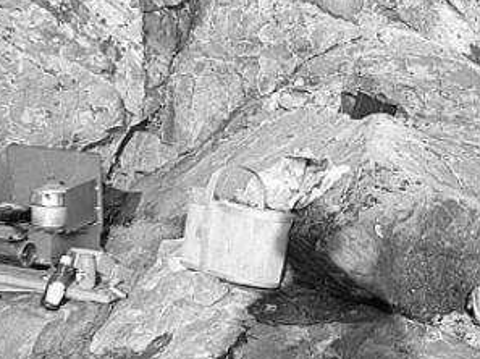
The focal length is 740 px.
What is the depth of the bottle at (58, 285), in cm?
487.9
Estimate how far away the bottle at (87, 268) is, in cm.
505.5
